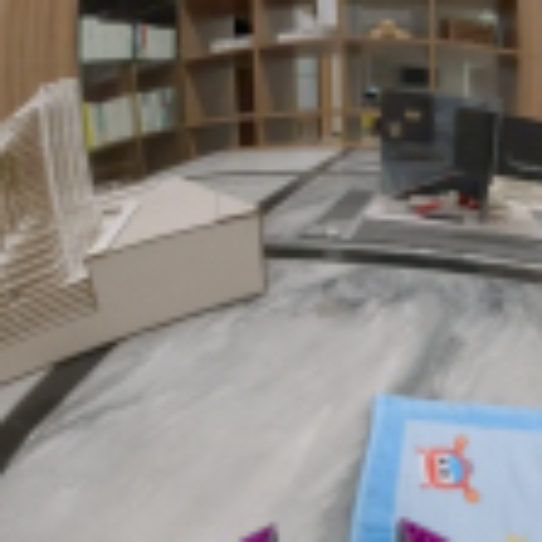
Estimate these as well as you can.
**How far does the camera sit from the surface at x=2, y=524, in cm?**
About 19.2 centimetres

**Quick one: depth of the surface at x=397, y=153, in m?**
About 0.726 metres

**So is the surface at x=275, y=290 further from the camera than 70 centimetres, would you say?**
No

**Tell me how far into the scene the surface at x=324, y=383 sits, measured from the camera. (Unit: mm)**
About 297 millimetres

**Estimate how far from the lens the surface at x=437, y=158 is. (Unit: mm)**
About 709 millimetres

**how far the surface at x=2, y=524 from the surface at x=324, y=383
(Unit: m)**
About 0.249 metres

